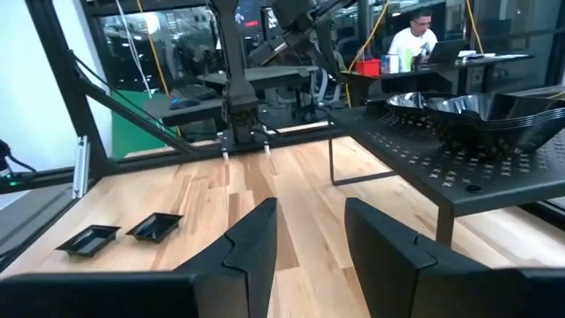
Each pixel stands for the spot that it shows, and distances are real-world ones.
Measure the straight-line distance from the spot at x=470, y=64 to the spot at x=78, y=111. About 10 ft
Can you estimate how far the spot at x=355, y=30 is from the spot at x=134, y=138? About 8 ft
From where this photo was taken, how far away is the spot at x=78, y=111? About 2 ft
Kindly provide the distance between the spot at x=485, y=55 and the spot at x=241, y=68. About 10 ft
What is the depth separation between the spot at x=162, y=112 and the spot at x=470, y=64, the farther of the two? About 5 ft
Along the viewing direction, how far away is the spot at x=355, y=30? About 10 ft
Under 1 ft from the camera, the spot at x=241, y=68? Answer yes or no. No
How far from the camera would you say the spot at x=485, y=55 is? About 10 ft
